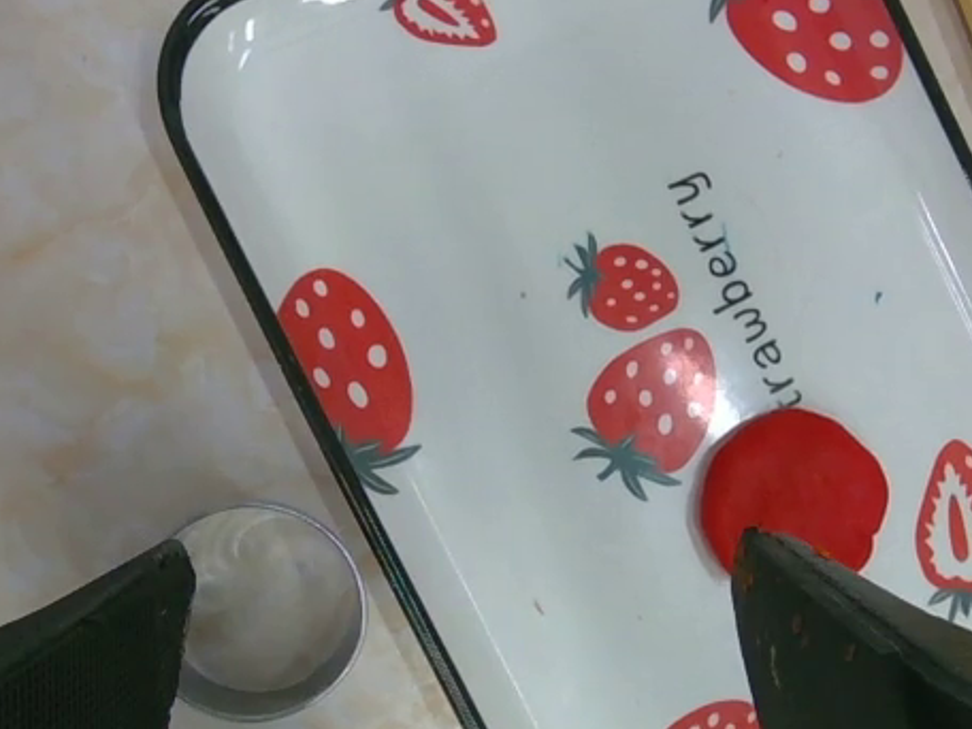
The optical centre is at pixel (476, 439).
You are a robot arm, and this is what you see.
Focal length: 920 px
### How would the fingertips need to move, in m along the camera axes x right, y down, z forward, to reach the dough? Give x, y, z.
0.116, -0.001, 0.185

